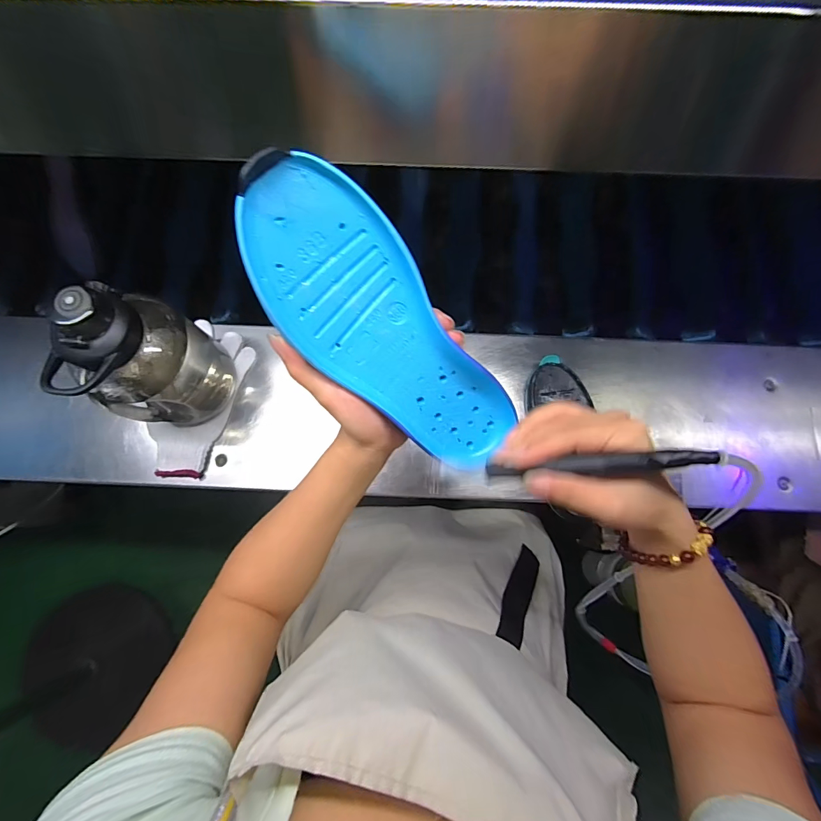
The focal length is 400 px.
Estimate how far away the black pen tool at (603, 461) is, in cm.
24.1
